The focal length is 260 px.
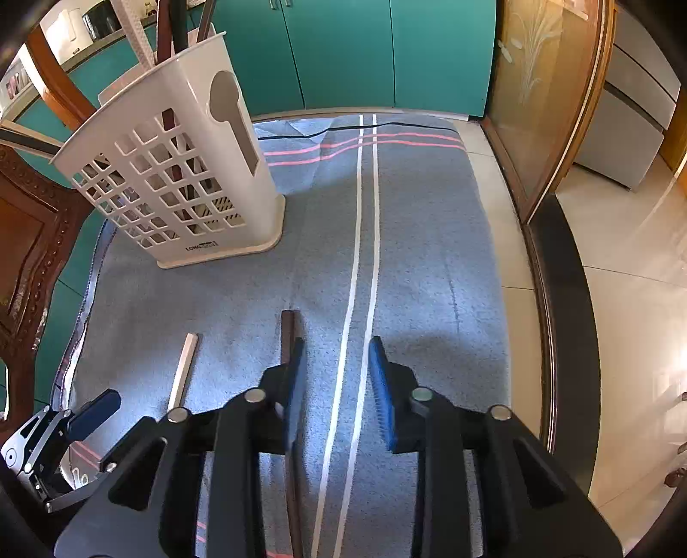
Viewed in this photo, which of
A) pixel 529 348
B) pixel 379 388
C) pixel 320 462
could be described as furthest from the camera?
pixel 529 348

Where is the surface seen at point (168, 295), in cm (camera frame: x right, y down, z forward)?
(-14.7, 1.4, 19.4)

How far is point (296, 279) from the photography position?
0.588ft

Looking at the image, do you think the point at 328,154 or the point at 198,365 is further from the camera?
the point at 328,154

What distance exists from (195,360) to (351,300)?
0.12 m

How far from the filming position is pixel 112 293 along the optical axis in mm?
199

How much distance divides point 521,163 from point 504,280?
43.5cm

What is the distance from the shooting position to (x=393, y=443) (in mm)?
65

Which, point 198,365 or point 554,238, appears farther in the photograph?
point 554,238

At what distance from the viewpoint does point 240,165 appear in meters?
0.14

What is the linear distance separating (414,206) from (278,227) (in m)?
0.11

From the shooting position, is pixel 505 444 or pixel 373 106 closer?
pixel 505 444

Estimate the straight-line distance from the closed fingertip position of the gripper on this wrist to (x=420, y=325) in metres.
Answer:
0.05

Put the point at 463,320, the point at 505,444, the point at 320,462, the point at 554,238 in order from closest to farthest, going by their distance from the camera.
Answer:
the point at 505,444 < the point at 320,462 < the point at 463,320 < the point at 554,238

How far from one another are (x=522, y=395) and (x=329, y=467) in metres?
0.62

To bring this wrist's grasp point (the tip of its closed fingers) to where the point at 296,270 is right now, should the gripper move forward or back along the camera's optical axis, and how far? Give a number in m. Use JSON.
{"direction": "forward", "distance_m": 0.054}

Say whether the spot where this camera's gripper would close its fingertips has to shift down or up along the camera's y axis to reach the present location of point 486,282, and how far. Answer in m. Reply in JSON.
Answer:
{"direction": "up", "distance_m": 0.034}

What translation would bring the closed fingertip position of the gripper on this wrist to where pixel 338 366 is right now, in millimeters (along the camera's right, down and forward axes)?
(-2, 14, 17)

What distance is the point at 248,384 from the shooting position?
15.0cm

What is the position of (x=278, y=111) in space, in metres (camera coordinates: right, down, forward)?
(-0.299, -0.827, 1.097)

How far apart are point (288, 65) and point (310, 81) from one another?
129mm

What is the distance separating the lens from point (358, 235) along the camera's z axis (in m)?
0.18

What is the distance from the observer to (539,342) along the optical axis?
0.54 meters

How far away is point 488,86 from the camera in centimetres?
81.8

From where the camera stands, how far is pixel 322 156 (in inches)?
9.06

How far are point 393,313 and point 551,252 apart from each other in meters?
0.79

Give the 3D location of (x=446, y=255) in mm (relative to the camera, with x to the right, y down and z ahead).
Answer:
(70, -15, 162)
